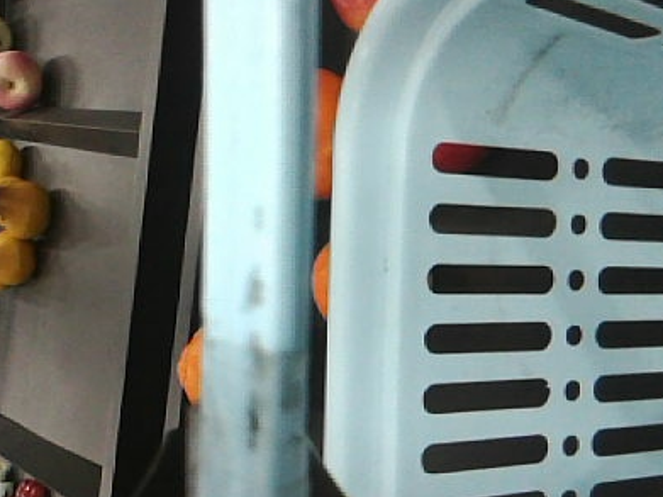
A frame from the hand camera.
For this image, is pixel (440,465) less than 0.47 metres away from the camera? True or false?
true
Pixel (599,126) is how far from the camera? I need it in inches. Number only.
10.7
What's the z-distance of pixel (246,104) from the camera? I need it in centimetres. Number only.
8.1
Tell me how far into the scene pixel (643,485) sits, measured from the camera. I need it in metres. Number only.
0.300
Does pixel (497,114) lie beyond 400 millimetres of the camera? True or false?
false
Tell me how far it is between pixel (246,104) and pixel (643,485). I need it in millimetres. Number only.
263
